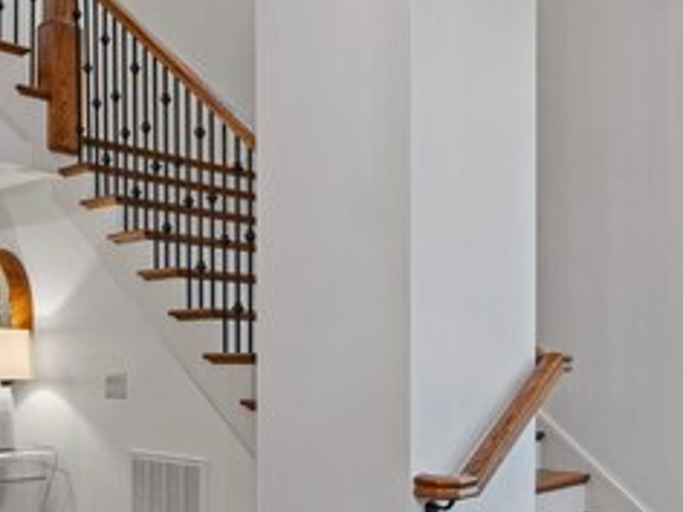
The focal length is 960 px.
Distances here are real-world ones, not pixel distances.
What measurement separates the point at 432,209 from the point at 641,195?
71.8 inches

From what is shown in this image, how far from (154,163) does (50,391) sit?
1.36 meters

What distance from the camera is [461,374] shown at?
3.05m

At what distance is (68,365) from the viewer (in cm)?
519

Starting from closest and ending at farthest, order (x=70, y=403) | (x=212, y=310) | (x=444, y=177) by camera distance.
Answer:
(x=444, y=177) < (x=212, y=310) < (x=70, y=403)

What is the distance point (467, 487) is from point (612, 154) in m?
2.24

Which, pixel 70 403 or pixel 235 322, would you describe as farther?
pixel 70 403

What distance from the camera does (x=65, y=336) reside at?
5216mm

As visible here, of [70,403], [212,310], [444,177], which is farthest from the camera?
[70,403]

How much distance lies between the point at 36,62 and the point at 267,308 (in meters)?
2.50

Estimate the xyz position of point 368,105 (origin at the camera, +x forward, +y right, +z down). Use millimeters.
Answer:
(2971, 90, -472)

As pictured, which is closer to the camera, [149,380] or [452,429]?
[452,429]

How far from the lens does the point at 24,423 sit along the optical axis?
5.52m

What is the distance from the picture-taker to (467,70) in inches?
121

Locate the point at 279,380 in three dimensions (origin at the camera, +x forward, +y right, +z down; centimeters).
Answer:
(325, -20, 41)

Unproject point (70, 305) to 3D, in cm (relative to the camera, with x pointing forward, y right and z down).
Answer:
(519, -142, 25)

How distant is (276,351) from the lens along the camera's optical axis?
10.7 ft

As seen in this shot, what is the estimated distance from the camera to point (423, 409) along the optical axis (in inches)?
114

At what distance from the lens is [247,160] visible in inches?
230

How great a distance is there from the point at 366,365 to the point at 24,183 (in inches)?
125

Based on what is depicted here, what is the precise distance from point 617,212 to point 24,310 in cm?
327

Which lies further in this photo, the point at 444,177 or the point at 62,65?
the point at 62,65

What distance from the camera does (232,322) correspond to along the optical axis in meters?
4.42
